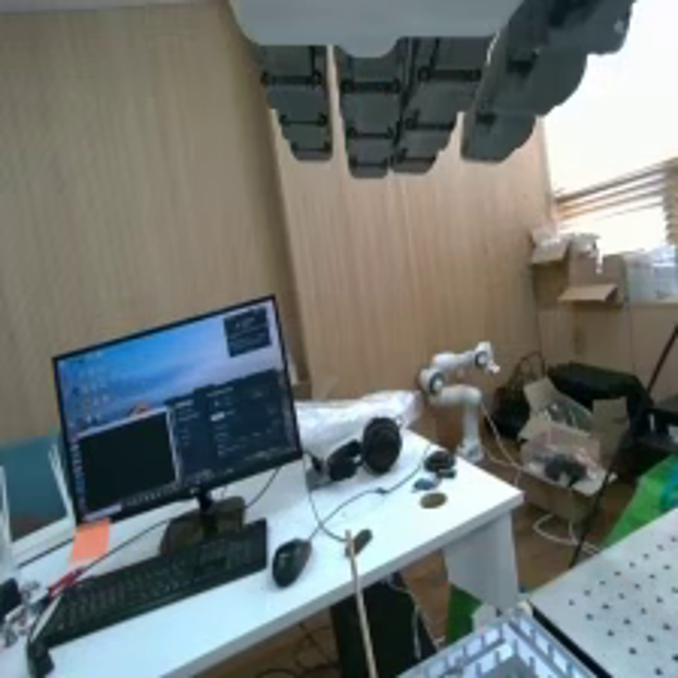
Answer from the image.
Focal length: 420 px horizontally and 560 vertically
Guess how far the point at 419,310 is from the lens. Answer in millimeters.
2909
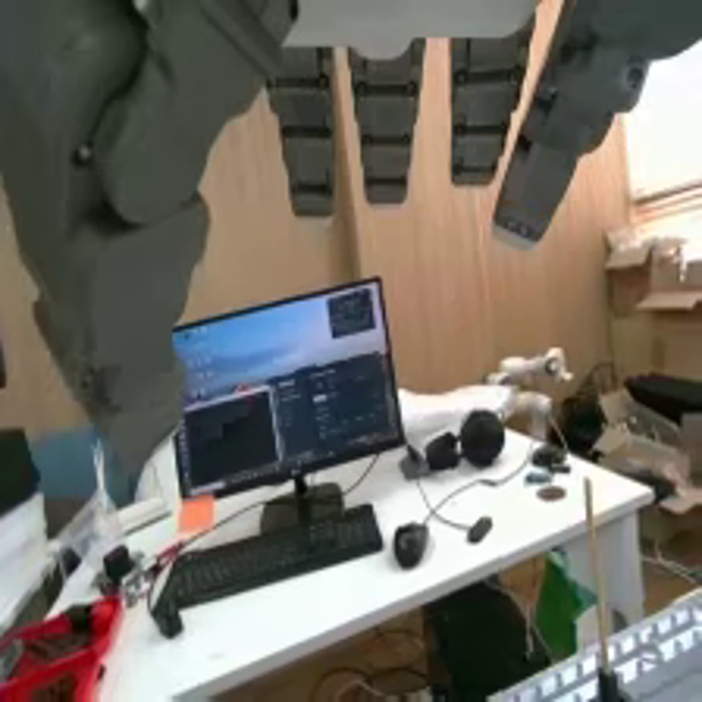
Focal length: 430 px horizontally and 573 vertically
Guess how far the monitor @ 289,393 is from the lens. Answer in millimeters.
1038
